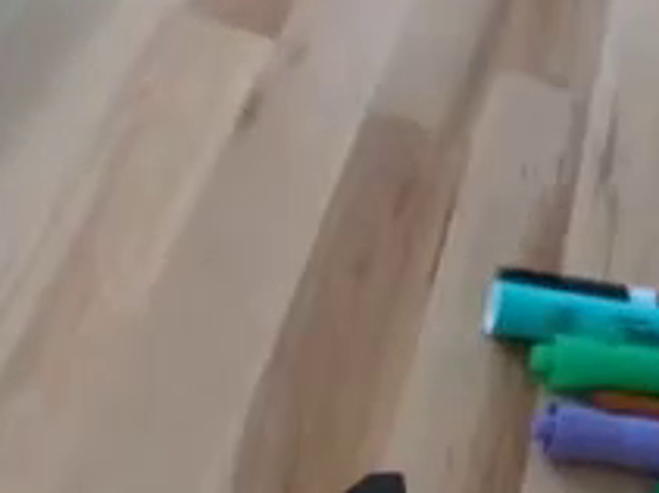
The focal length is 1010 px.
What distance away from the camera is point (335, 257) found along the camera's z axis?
35.8cm

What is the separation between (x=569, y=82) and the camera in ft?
1.454

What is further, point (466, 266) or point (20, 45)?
point (20, 45)

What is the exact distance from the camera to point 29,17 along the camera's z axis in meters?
0.412

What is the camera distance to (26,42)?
0.403 metres

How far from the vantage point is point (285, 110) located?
0.402m

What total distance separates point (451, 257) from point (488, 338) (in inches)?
1.45

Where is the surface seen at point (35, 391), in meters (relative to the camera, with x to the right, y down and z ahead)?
(-0.084, 0.043, 0.308)

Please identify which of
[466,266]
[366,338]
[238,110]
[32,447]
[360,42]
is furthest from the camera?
[360,42]

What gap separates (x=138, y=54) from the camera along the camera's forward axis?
409mm

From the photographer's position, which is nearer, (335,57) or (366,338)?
(366,338)

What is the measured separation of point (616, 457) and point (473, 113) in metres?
0.166

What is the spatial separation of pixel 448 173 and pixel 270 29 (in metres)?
0.098

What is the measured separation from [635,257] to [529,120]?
7.8 cm

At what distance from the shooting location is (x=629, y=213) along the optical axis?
39.6cm

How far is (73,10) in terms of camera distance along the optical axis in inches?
16.47

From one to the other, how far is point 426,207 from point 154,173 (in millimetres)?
97

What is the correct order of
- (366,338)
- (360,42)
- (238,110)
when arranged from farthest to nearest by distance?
(360,42) → (238,110) → (366,338)

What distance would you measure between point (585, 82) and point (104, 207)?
8.47 inches

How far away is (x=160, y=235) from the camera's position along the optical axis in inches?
13.89

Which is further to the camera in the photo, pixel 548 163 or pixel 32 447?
pixel 548 163

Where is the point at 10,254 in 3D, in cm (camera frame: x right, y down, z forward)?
(-9.9, 0.4, 33.9)

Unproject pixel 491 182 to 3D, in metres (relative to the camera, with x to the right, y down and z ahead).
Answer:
(0.064, -0.024, 0.394)
